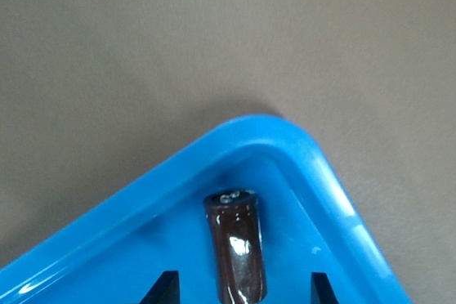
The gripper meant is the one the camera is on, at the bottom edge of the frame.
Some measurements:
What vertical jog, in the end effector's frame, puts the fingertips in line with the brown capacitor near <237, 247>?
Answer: up: 25 millimetres
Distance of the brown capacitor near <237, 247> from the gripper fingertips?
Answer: roughly 26 millimetres
